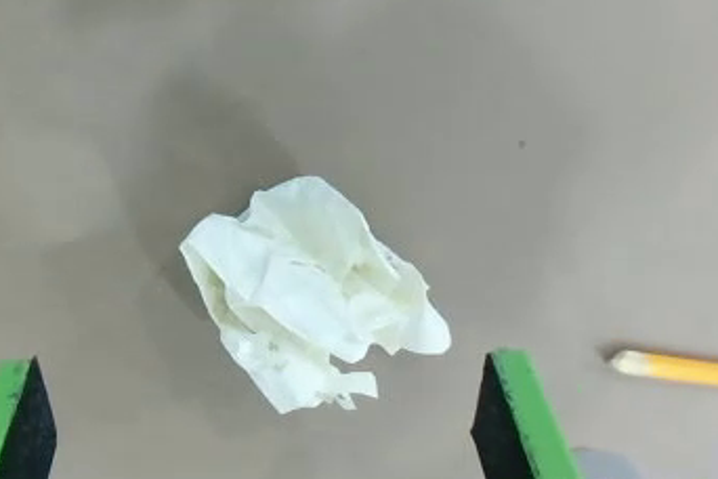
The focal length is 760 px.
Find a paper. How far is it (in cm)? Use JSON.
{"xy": [301, 286], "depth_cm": 16.5}
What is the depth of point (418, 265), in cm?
19.7
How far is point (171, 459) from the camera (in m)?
0.202
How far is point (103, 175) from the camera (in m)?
0.181
